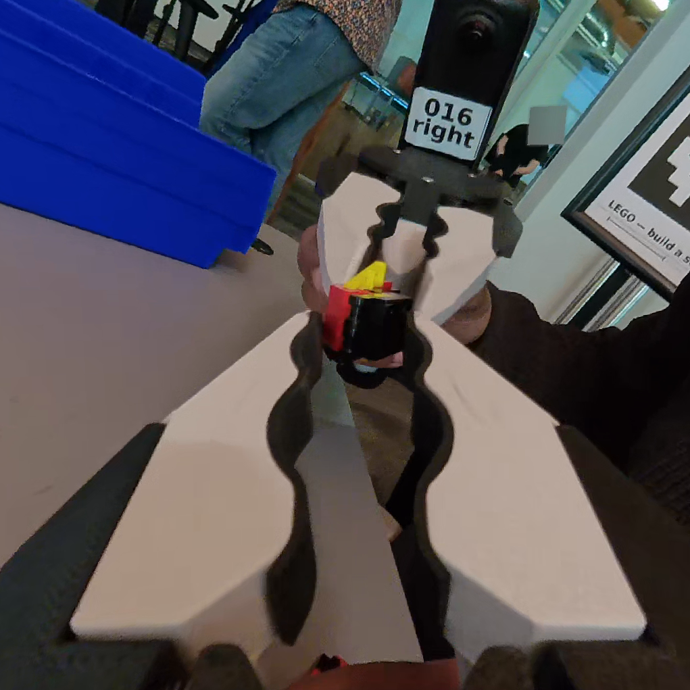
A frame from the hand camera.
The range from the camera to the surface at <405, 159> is 0.272 m.
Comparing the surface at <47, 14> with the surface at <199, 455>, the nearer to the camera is the surface at <199, 455>.
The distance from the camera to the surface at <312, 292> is 0.299 m.
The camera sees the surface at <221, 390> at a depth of 0.104 m.
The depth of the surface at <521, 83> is 3.925 m.
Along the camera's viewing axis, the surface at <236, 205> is 0.422 m out.
